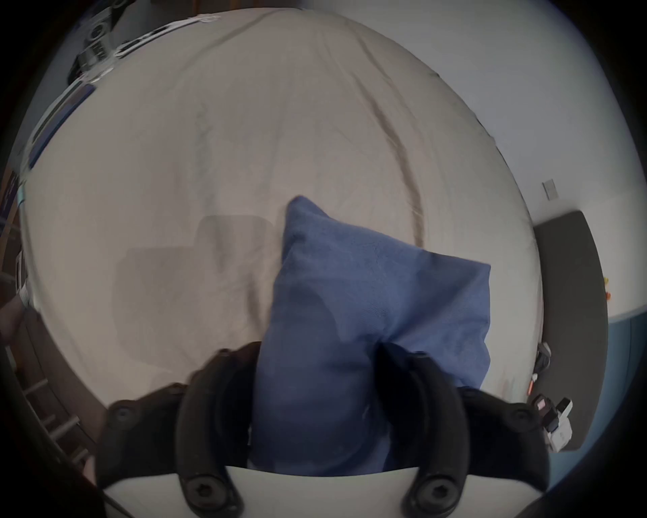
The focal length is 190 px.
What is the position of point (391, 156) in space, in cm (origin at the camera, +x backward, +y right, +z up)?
(-19.2, 7.7, 11.8)

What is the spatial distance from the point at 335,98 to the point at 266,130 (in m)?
0.117

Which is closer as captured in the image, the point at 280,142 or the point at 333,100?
the point at 280,142

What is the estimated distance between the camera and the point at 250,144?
0.131 metres

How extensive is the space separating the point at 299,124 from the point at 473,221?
29.7 cm

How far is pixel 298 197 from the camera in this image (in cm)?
13.9

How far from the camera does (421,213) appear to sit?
191mm

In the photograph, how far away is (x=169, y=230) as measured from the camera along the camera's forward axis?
0.109m

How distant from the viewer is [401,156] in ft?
0.661

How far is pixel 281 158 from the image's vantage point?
13.8 cm

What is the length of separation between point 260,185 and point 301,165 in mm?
38

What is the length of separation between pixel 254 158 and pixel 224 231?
61mm

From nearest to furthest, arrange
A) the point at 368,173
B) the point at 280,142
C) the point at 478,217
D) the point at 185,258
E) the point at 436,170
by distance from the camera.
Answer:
1. the point at 185,258
2. the point at 280,142
3. the point at 368,173
4. the point at 436,170
5. the point at 478,217

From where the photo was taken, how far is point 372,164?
0.176 meters

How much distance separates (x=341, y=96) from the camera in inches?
7.40

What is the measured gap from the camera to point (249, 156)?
129mm

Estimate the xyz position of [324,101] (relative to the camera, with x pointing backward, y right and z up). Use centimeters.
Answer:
(-17.3, 0.0, 18.3)

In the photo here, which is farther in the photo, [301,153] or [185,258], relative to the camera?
[301,153]

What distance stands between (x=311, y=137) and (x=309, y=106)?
0.053 metres

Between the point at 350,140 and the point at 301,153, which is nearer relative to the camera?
the point at 301,153

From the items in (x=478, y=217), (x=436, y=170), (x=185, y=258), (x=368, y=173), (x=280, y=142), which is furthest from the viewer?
(x=478, y=217)

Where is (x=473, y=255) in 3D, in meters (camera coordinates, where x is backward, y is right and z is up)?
(-0.231, 0.225, 0.007)

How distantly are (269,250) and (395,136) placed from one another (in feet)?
0.722
